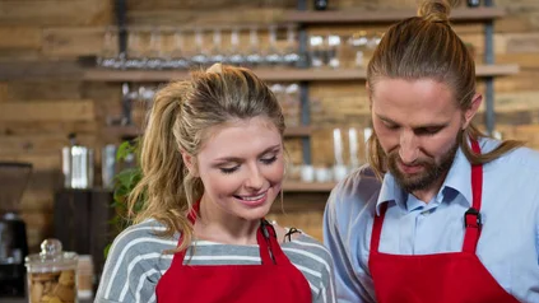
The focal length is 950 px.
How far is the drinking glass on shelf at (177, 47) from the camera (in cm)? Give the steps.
Endpoints: (175, 31), (179, 69)
True size ≈ 18.2 cm
Size in pixels = √((179 − 175)² + (69 − 31)²) = 38 px
Distance = focal length × true size / size in pixels = 950 × 18.2 / 38 = 455.0 cm
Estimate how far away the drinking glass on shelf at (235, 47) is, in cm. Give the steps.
Endpoints: (238, 28), (235, 63)
True size ≈ 16.2 cm
Size in pixels = √((238 − 235)² + (63 − 28)²) = 35 px
Distance = focal length × true size / size in pixels = 950 × 16.2 / 35 = 439.7 cm
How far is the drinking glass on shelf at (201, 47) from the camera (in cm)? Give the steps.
Endpoints: (202, 30), (201, 66)
True size ≈ 16.8 cm
Size in pixels = √((202 − 201)² + (66 − 30)²) = 36 px
Distance = focal length × true size / size in pixels = 950 × 16.8 / 36 = 443.3 cm
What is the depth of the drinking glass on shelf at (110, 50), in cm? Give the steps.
Endpoints: (116, 28), (104, 67)
True size ≈ 19.4 cm
Size in pixels = √((116 − 104)² + (67 − 28)²) = 41 px
Distance = focal length × true size / size in pixels = 950 × 19.4 / 41 = 449.5 cm
